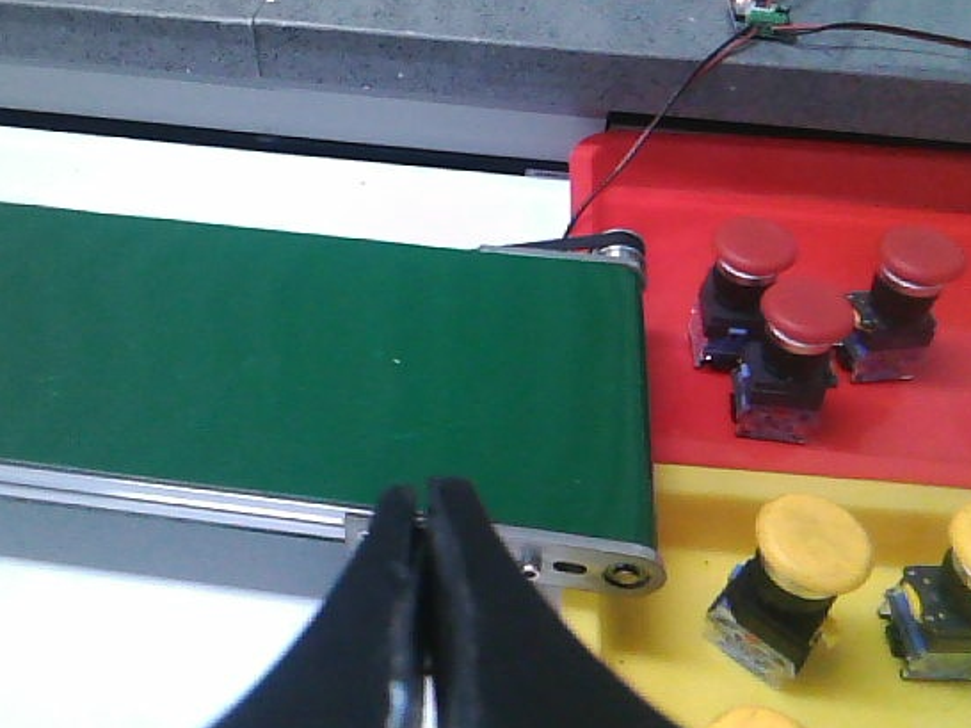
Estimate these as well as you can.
(1) Jaw opening for the red button seen at x=756, y=248? Reply in plain English.
Solution: That'd be about 3.6 centimeters.
(2) Would the yellow cap seen at x=817, y=550 go between two walls 2.3 centimeters apart? Yes or no?
Solution: no
